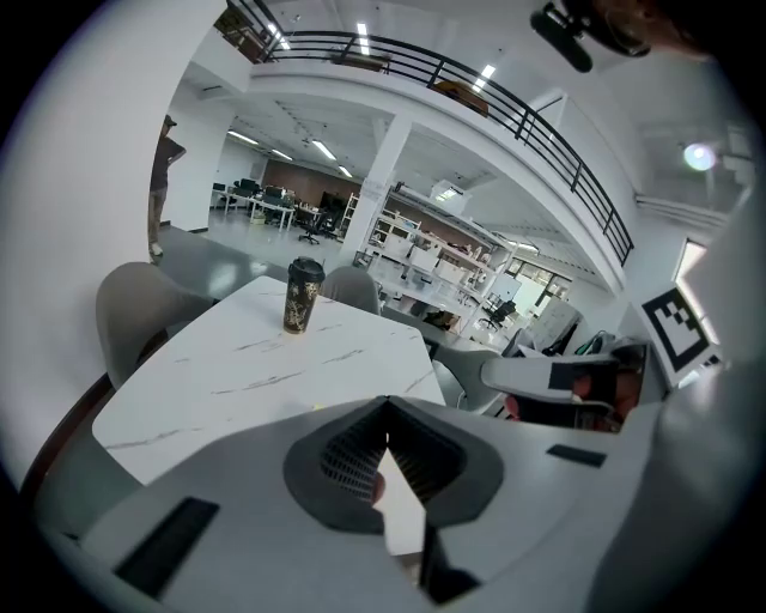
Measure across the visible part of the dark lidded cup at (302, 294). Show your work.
Physical span ≈ 7.2 cm
Edges: (286, 293), (316, 296)
Apparent span = √((316 - 286)² + (296 - 293)²) = 30 px
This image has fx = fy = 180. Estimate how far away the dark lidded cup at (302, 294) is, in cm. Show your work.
Distance = focal length × physical span / apparent span = 180 × 7.2 / 30 = 43.2 cm
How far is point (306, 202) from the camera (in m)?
4.992
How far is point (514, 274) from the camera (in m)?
5.022
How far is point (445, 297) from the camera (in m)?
3.064
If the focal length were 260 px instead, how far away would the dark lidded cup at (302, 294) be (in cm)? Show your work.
Distance = focal length × physical span / apparent span = 260 × 7.2 / 30 = 62.4 cm
